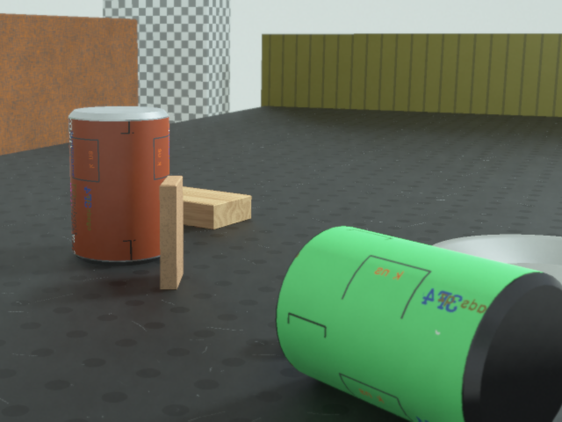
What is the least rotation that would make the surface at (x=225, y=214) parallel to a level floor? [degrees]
Around 90 degrees
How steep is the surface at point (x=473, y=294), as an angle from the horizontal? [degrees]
Around 37 degrees
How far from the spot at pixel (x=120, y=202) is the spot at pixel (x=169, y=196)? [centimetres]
Around 7.0 centimeters
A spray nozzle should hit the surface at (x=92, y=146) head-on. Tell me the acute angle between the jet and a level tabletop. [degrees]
Around 0 degrees
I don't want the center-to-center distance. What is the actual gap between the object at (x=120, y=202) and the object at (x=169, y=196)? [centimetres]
Around 3.0 centimeters
